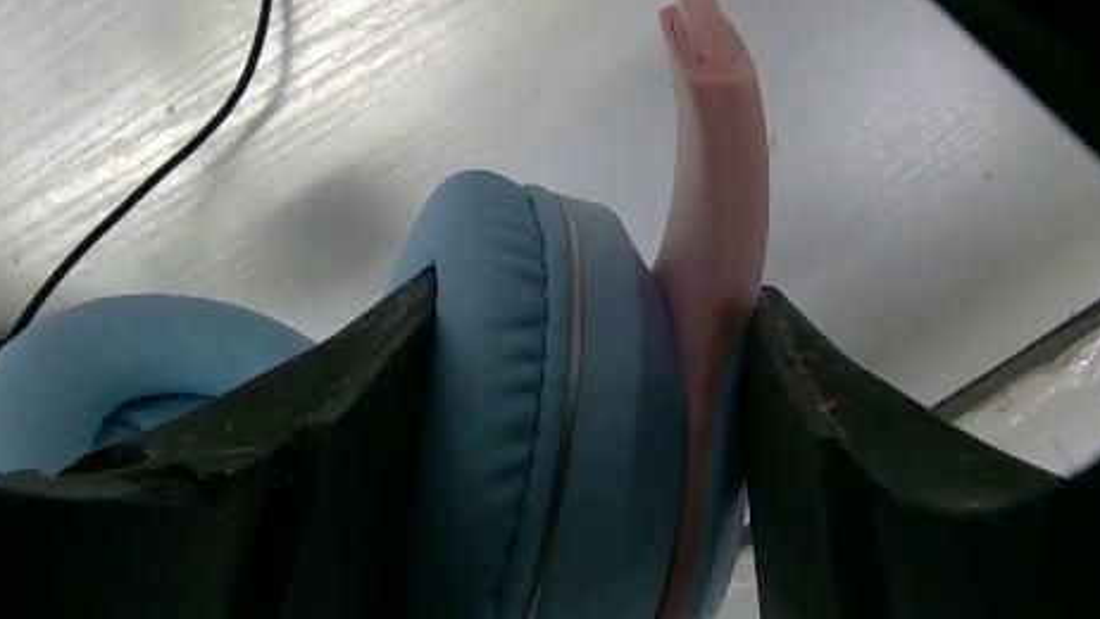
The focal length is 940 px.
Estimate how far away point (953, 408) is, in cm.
31.9
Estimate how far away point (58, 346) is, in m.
0.141
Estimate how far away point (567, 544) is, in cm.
11.5
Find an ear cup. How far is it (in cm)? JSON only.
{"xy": [553, 420], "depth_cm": 11.8}
